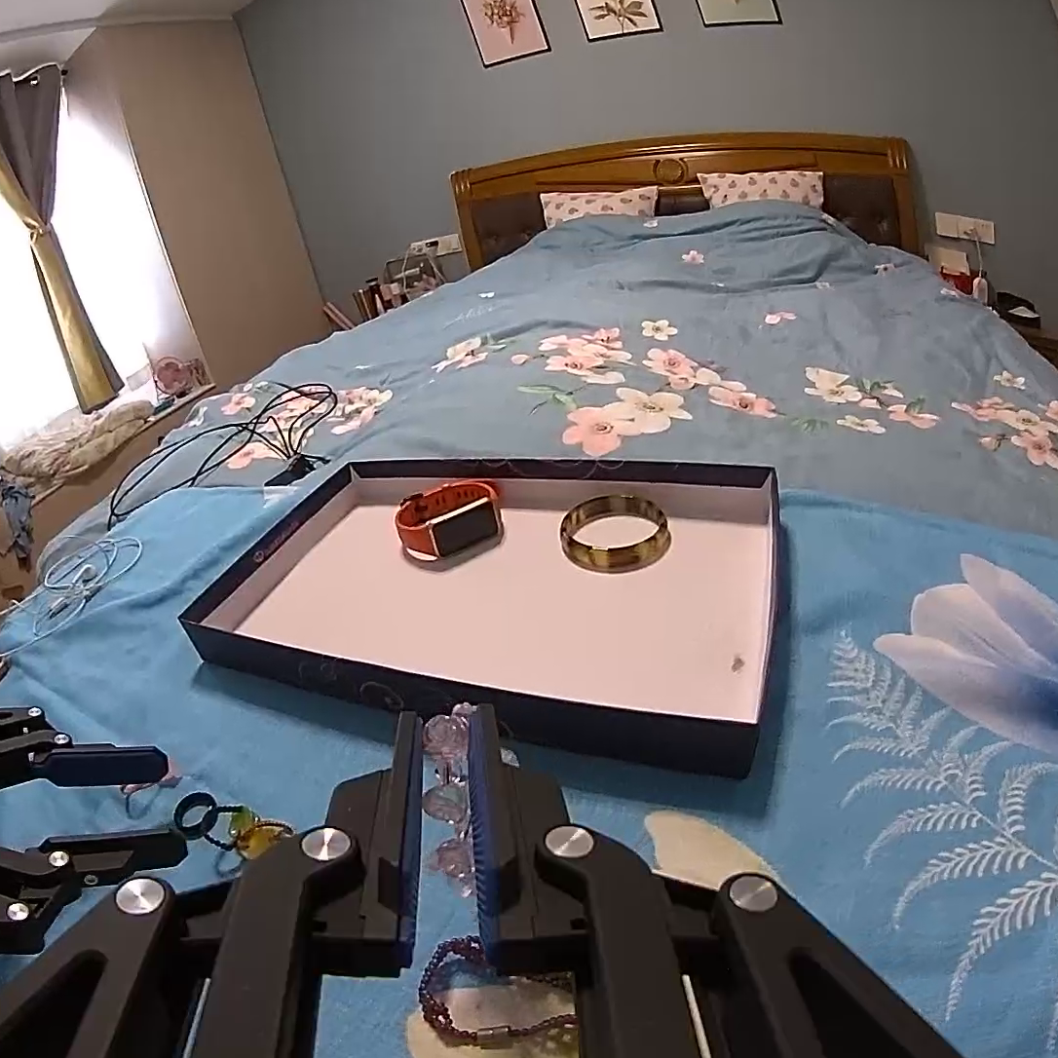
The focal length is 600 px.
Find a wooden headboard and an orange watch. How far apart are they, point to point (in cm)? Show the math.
Wooden headboard: at (867, 183), depth: about 127.2 cm
Orange watch: at (439, 521), depth: about 34.6 cm
Offset across the image: about 193.4 cm
Depth offset = 127.2 - 34.6 = 92.6 cm
Distance = sqrt(offset across the image^2 + depth offset^2) = sqrt(193.4^2 + 92.6^2) = 214.4 cm
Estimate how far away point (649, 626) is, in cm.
27.0
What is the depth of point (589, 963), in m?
0.06
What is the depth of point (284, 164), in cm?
242.2
